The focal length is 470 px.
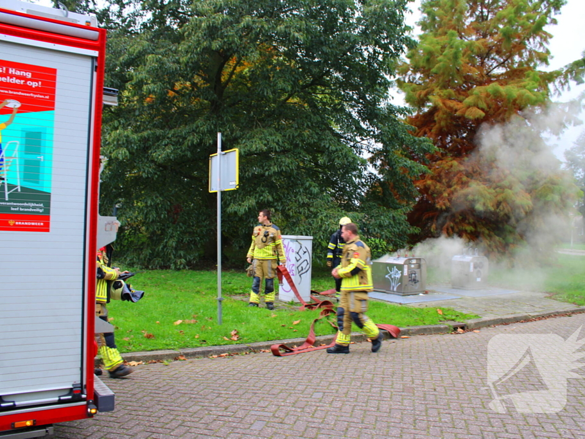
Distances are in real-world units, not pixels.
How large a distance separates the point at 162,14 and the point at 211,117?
13.6 feet

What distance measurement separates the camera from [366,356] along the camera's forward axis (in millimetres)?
6470

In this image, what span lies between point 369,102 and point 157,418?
13.9 metres

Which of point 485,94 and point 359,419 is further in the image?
point 485,94

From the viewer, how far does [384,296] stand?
1136cm

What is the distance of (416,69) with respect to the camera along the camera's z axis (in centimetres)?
1978

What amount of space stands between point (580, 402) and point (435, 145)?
15.6m

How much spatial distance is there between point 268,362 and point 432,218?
549 inches

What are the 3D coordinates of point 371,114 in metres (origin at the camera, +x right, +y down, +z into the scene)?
(2.72, -3.63, 16.23)

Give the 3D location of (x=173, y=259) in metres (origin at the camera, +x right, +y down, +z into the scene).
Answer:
(-3.77, 1.29, 15.16)

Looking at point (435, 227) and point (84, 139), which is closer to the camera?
point (84, 139)

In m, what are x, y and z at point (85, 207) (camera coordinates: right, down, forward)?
(-1.46, -0.08, 3.38)

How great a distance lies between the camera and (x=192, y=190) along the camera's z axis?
1641 centimetres

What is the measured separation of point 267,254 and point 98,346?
437cm

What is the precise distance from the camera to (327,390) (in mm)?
4929

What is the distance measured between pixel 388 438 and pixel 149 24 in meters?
16.1

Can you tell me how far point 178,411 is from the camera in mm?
4288

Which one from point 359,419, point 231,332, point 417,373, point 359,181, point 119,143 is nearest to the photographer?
point 359,419

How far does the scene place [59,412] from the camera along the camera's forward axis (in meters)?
3.24

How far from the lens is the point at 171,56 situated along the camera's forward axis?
14.0 meters

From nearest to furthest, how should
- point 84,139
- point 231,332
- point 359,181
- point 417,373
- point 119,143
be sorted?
1. point 84,139
2. point 417,373
3. point 231,332
4. point 119,143
5. point 359,181

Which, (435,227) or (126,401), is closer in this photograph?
(126,401)

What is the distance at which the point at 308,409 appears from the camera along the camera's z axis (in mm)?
4365
